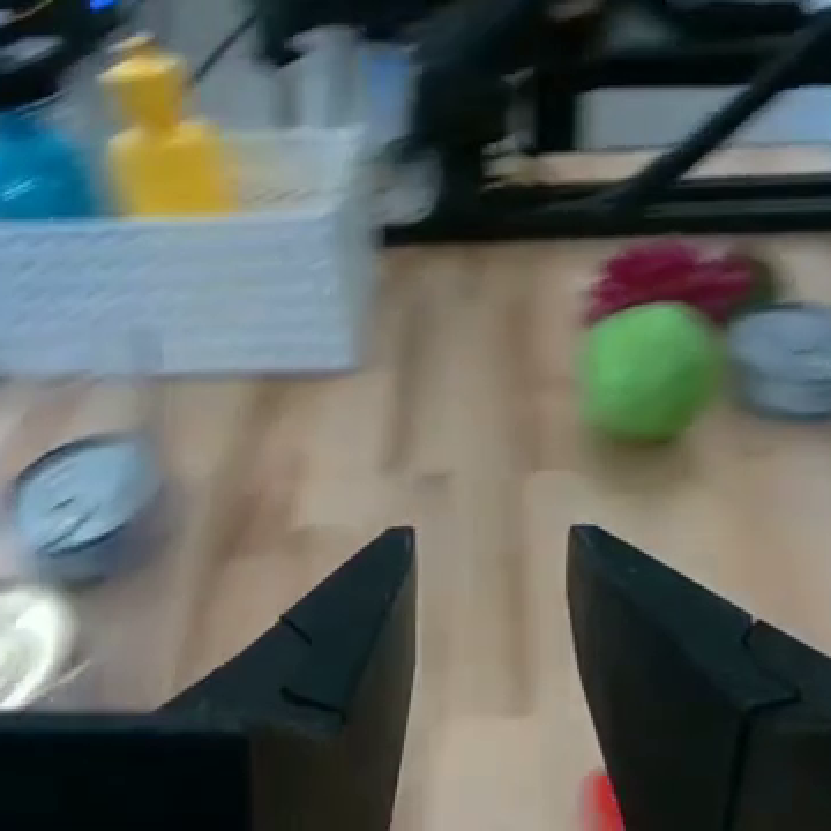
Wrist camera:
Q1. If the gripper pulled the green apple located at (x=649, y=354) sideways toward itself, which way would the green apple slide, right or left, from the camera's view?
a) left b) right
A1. a

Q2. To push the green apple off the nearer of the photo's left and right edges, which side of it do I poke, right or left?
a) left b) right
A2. a

